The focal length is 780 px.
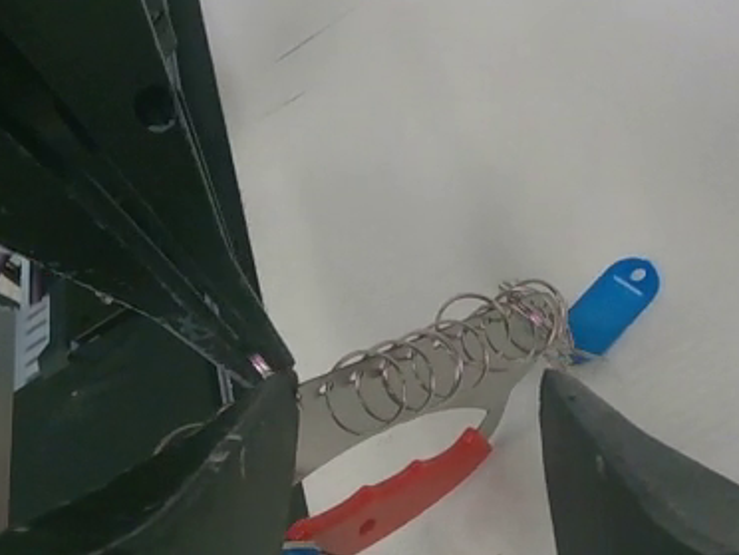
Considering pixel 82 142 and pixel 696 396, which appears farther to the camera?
pixel 696 396

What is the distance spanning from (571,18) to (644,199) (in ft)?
0.380

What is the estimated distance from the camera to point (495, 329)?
23.1cm

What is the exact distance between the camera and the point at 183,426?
370 mm

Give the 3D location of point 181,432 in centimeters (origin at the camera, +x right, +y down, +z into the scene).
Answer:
(-8.7, 7.3, 36.8)

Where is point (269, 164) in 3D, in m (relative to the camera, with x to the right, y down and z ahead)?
(-0.055, -0.062, 0.436)

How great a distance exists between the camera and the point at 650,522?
0.258ft

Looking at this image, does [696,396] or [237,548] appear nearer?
[237,548]

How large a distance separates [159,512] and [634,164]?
275mm

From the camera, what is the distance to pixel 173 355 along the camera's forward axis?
15.54 inches

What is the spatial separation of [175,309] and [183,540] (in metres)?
0.086

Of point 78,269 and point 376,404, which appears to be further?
point 376,404

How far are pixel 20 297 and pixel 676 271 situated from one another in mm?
393

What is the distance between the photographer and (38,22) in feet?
0.376

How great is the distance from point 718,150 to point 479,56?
0.454 ft

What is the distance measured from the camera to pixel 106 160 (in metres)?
0.140

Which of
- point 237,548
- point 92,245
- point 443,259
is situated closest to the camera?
point 237,548

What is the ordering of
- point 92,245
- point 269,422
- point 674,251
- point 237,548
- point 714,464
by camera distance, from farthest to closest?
point 674,251
point 714,464
point 92,245
point 269,422
point 237,548

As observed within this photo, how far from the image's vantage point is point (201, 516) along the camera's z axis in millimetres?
89

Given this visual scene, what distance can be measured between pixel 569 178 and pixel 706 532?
0.885 ft

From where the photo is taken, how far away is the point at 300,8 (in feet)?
1.620

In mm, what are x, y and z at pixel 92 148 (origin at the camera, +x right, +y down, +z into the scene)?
(-48, -22, 138)

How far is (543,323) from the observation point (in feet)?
0.813
